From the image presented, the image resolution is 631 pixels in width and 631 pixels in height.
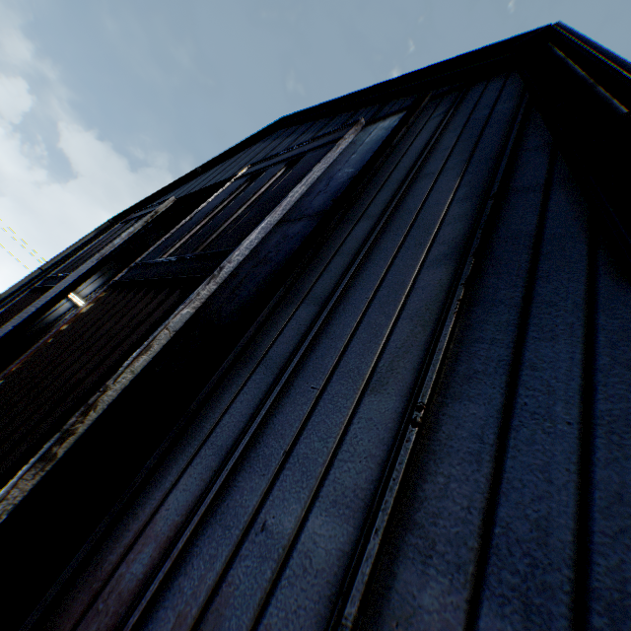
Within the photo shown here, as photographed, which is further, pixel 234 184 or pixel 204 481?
pixel 234 184

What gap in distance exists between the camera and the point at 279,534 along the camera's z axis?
6.43 ft

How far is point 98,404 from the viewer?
3934 mm

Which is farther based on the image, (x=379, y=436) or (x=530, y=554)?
(x=379, y=436)

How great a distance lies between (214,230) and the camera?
23.5 ft

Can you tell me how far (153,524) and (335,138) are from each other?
862cm

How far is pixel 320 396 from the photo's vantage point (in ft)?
8.48

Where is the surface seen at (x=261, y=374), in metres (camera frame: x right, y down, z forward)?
(-0.53, 0.58, 3.13)

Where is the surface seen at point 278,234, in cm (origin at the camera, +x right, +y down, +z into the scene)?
(-66, -144, 559)

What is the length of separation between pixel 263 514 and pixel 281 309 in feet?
7.28

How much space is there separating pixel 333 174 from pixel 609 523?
259 inches

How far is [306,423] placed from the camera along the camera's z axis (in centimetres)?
246

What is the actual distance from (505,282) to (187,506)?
10.0 ft

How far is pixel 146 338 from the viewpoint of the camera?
4578 millimetres

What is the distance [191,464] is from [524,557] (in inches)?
93.8

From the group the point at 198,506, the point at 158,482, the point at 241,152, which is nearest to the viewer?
the point at 198,506

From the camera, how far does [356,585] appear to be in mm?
1610

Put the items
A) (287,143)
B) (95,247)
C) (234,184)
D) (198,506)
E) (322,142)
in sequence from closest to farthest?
(198,506)
(322,142)
(234,184)
(287,143)
(95,247)

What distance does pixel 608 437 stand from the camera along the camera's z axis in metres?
1.57

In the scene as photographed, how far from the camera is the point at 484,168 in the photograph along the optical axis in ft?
13.1

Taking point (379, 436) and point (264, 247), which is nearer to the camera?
point (379, 436)

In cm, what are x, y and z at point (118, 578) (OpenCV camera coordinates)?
(-141, 188, 225)

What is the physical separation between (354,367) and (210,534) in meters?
1.57
